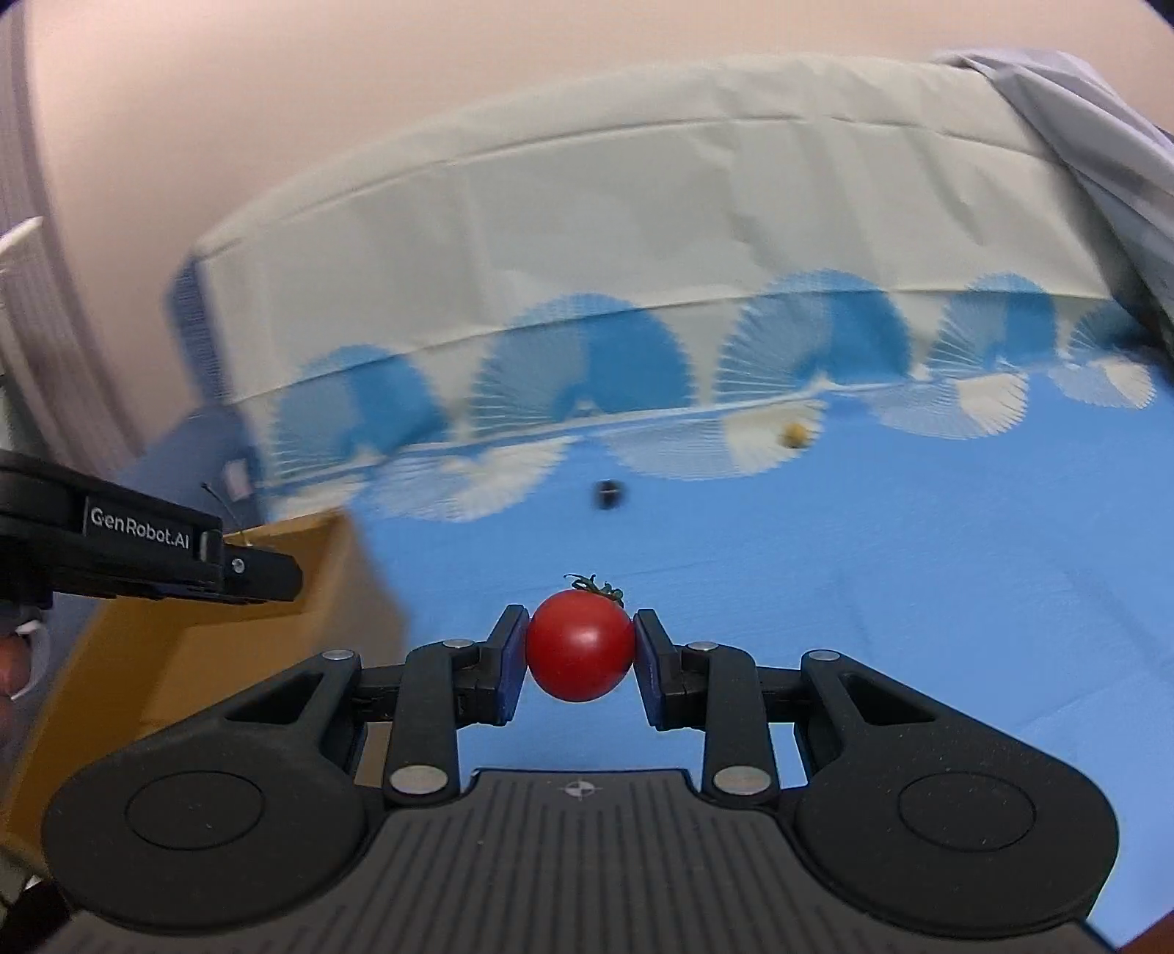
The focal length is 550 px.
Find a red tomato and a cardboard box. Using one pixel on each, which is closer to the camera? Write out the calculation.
Red tomato: at (580, 637), depth ≈ 12.8 cm
Cardboard box: at (148, 664), depth ≈ 40.7 cm
Depths: 12.8 < 40.7
Closer to the camera: red tomato
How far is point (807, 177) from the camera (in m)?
0.534
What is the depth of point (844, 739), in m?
0.062
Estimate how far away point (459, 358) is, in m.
0.639
